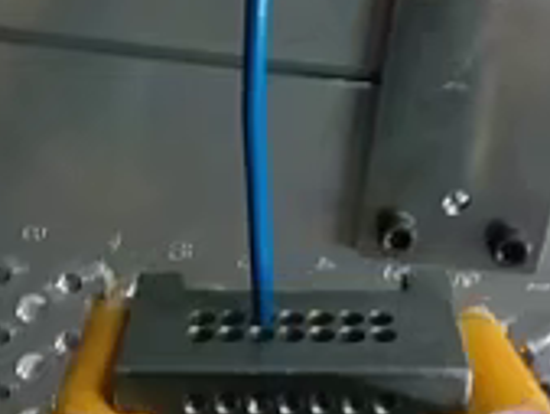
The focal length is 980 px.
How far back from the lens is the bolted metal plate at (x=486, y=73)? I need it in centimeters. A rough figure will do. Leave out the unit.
24
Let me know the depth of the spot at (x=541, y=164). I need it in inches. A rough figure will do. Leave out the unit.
10
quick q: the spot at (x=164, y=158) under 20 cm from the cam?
no
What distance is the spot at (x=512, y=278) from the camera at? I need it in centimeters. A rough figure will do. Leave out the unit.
27
